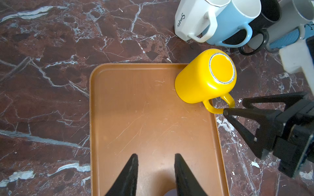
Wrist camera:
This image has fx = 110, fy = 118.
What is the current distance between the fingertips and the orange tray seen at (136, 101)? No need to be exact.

6 inches

